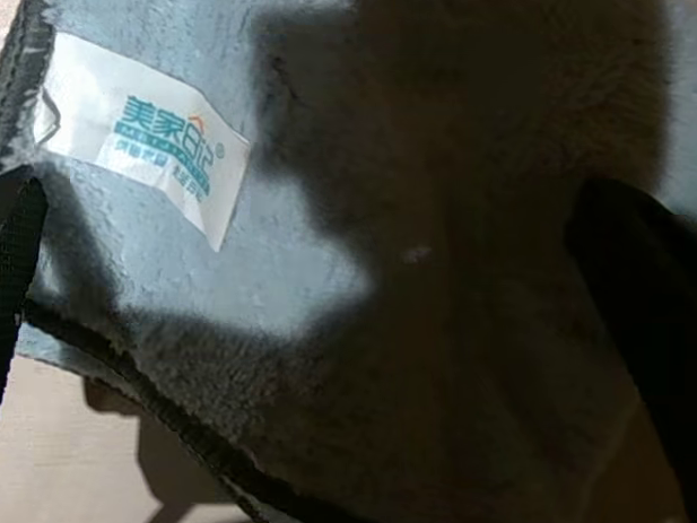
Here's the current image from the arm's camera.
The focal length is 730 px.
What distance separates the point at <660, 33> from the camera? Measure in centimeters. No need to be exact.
13
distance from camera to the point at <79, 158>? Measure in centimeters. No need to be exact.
12
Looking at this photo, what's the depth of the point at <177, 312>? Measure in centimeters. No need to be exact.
12
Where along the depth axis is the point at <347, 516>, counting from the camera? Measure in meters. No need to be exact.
0.13
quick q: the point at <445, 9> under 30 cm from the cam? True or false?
True
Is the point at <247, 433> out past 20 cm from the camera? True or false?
False
